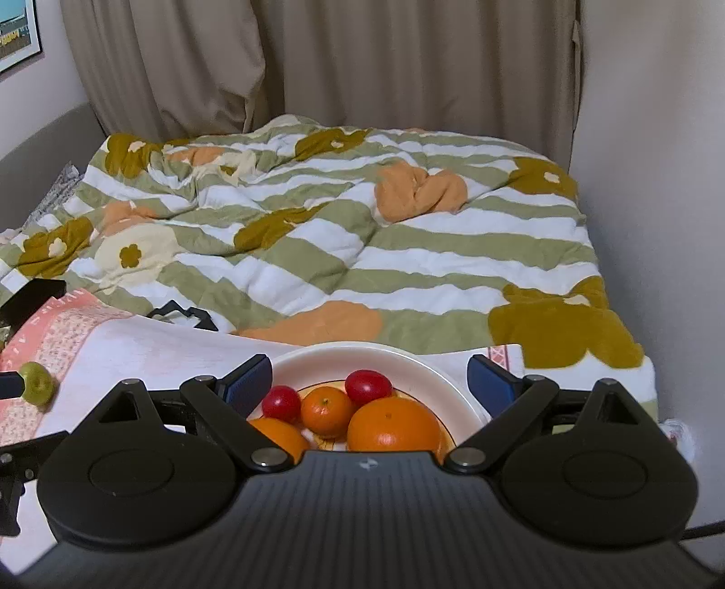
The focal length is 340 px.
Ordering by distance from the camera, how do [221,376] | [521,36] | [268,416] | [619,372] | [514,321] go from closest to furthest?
[268,416] < [221,376] < [619,372] < [514,321] < [521,36]

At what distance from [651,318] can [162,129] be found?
185.2 centimetres

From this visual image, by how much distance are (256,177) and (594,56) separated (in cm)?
109.0

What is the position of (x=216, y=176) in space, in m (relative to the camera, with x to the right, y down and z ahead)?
(-0.423, -0.298, 0.855)

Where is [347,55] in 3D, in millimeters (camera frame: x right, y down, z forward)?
(-71, -819, 1026)

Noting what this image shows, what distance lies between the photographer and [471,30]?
0.857 metres

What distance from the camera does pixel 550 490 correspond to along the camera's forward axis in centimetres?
4.3

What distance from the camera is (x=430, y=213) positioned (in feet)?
2.402

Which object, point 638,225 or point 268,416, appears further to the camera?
point 638,225

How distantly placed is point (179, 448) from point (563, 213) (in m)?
0.796

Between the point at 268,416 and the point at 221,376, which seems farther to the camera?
the point at 221,376

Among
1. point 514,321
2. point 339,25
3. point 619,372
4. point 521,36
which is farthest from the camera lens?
point 339,25

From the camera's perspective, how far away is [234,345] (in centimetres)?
32.3

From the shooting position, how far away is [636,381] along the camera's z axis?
0.303 m

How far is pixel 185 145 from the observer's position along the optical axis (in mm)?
1081

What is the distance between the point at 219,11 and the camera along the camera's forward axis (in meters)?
0.818

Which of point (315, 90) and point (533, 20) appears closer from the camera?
point (533, 20)

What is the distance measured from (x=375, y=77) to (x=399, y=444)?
48.32 inches

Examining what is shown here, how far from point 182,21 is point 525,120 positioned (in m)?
1.368

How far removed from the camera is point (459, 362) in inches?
11.27

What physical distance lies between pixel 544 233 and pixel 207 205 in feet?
2.743

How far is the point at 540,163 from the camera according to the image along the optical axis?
2.763 feet

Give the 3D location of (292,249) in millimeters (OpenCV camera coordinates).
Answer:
(-133, -58, 598)
